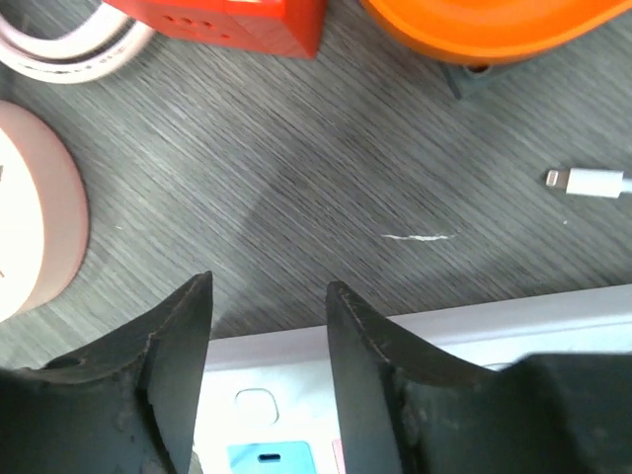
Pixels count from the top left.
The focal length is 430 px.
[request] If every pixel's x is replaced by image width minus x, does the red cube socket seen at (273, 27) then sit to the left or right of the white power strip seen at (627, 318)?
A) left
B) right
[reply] B)
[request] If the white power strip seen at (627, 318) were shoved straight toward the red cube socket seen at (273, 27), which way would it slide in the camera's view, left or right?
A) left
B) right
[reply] A)
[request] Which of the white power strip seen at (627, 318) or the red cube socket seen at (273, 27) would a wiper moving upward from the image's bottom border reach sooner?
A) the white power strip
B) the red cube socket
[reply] A)
